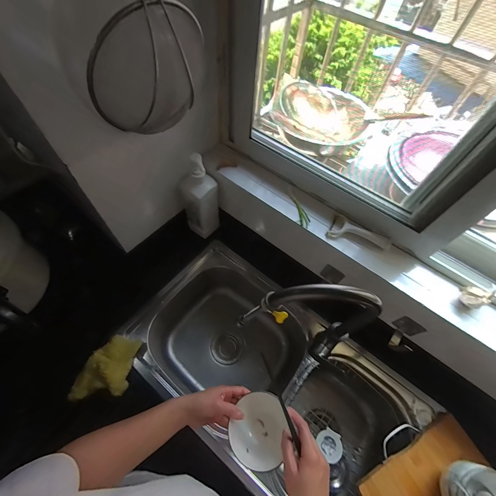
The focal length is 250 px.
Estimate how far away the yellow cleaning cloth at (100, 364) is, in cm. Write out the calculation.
Opposite edges: (68, 400), (141, 341)
True size ~ 22.5 cm
Size in the image = sqrt((141 - 68)**2 + (400 - 341)**2) = 94 px
Distance from the camera = focal length * true size / size in the image = 250 * 22.5 / 94 = 59.8 cm
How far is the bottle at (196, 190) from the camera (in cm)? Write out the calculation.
Opposite edges: (190, 156), (210, 234)
True size ~ 23.6 cm
Size in the image = sqrt((210 - 190)**2 + (234 - 156)**2) = 81 px
Distance from the camera = focal length * true size / size in the image = 250 * 23.6 / 81 = 72.8 cm
